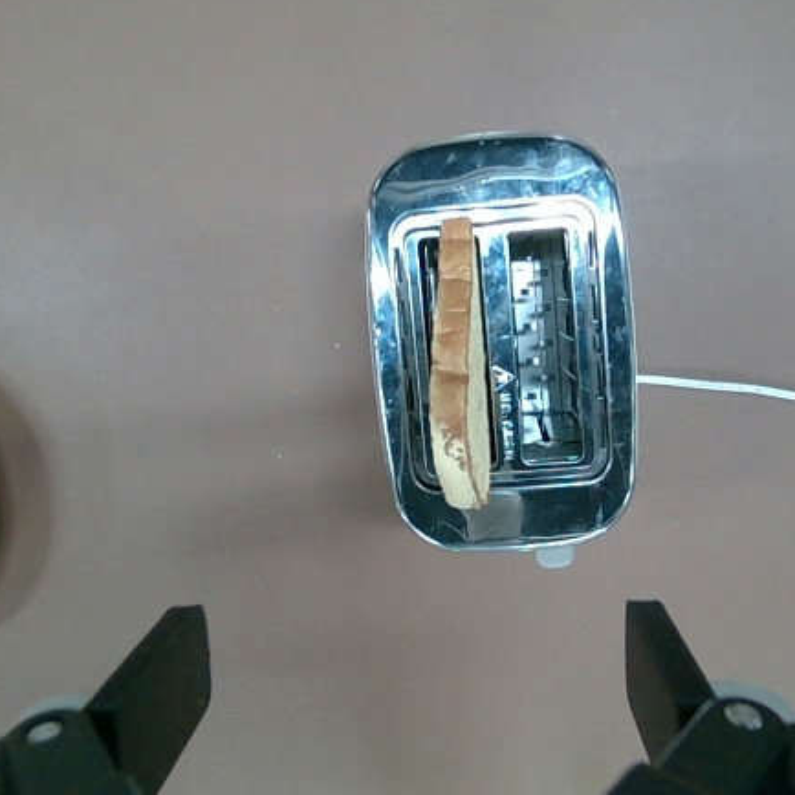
How far are you from the toaster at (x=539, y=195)? Measure from the fingertips. Measure in cm.
28.9cm
Please report the left/right offset of the bread from the gripper. Measure in cm.
0.9cm right
tell me up or down in the wrist image to point at the bread
up
How much does the wrist need to advance for the fingertips to be even with the bread, in cm?
17.7cm
